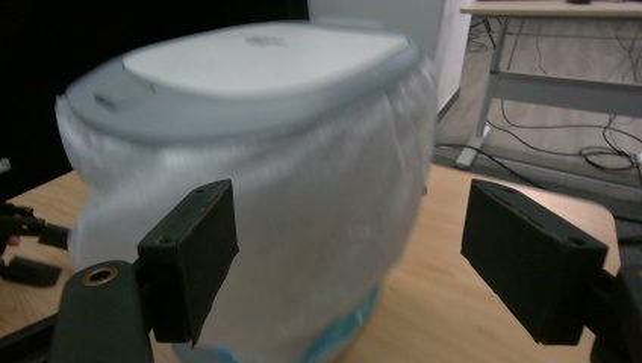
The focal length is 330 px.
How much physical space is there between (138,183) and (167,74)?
72 mm

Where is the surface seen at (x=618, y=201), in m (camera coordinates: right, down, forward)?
(1.266, 0.089, 1.388)

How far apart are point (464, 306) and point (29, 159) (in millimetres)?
1263

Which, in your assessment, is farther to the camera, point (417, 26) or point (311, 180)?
point (417, 26)

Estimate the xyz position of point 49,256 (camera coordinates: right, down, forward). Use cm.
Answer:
(-34.8, 9.7, 41.9)

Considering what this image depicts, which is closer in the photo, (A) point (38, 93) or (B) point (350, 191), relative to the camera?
(B) point (350, 191)

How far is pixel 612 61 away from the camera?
9.275 ft

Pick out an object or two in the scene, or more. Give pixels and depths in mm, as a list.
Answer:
- wrapped cooker (250, 114): 137 mm

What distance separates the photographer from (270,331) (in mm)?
183

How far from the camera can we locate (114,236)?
0.472 feet

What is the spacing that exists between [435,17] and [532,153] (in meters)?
0.88

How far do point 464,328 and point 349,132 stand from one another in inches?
10.24

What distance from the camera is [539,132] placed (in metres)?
1.93

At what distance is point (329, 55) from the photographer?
0.19m

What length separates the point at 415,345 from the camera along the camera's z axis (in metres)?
0.30

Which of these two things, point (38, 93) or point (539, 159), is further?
point (539, 159)

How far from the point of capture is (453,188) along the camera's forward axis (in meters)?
0.49

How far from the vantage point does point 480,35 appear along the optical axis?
3605 mm
